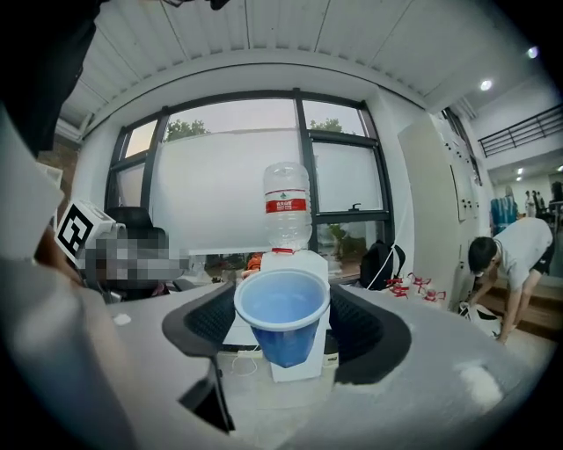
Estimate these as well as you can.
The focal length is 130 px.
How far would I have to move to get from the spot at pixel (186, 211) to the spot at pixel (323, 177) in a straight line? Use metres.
Best guess: 1.315 metres.
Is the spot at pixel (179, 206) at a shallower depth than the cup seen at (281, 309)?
no
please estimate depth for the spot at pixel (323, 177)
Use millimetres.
It's about 1146 millimetres away.
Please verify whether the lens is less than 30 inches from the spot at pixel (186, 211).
no
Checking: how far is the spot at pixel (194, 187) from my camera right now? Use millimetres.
About 1113 millimetres.
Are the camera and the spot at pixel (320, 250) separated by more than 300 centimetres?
no
